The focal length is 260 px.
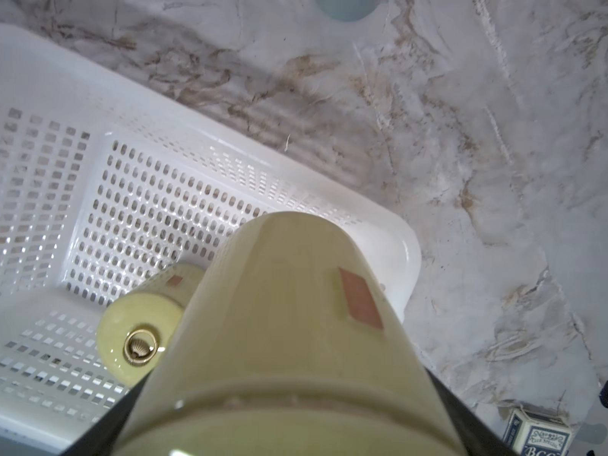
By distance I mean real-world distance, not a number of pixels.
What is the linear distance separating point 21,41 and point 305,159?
229mm

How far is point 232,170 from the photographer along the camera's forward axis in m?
0.228

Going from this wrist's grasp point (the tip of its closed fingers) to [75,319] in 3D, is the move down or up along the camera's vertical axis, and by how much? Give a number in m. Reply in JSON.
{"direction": "down", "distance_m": 0.041}

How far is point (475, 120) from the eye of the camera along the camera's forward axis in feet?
0.966

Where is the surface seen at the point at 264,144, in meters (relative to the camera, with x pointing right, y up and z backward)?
(-0.044, 0.085, -0.277)

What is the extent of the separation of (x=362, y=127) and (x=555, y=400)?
0.415 meters

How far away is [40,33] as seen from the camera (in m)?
0.242

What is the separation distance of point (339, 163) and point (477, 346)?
27.6cm

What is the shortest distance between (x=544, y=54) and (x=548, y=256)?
0.697 feet

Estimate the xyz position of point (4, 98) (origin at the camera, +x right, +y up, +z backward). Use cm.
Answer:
(-21.9, 8.8, -17.4)

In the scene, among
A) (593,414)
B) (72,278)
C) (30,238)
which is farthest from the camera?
(593,414)

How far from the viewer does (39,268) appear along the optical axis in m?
0.248

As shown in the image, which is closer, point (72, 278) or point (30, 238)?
point (30, 238)

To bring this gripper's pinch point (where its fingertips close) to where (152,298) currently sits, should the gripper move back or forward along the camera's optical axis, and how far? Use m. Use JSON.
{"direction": "forward", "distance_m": 0.105}

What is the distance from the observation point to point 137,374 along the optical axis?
195 millimetres

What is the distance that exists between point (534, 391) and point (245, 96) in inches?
19.41

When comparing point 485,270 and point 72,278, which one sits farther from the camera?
point 485,270

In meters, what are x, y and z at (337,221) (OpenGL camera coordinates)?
(0.031, 0.006, -0.241)

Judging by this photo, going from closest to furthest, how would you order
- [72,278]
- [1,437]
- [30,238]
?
[30,238]
[72,278]
[1,437]

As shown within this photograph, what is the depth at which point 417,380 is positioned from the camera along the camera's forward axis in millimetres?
63

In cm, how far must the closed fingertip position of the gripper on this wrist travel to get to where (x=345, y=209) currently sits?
12.1

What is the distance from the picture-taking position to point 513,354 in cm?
33.9

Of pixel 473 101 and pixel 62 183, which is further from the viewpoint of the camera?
pixel 473 101

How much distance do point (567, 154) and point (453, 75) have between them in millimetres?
159

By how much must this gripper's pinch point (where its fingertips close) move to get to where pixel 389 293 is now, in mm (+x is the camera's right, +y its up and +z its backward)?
(71, 2, -110)

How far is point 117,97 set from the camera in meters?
0.170

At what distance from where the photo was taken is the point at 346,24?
0.268 meters
